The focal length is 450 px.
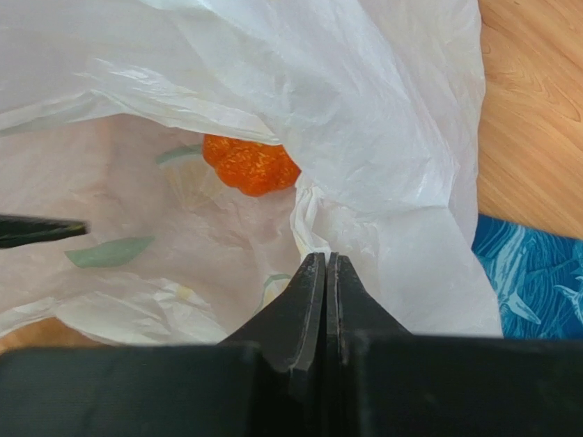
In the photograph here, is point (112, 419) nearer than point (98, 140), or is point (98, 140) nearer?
point (112, 419)

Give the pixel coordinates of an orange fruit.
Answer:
(250, 165)

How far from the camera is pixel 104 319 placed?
0.317m

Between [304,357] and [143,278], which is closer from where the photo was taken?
[304,357]

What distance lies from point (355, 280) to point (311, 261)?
0.022 metres

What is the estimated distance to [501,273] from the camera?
32.2 centimetres

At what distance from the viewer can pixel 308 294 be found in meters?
0.106

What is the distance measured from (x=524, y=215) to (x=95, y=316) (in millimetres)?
319

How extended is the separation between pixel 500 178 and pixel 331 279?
10.50 inches

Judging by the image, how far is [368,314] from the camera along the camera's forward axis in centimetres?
9.3

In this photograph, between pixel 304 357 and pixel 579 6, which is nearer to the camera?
pixel 304 357

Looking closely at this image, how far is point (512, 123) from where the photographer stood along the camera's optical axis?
33.5 cm

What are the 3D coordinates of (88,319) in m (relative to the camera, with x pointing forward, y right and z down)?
(0.318, -0.138, 0.069)

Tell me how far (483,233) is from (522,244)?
1.22 inches

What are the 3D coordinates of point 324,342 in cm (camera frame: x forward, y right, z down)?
(8.3, 0.6, 2.3)

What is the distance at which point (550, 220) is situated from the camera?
327 mm

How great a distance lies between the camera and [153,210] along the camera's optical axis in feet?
1.182

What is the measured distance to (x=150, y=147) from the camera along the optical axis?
364 millimetres
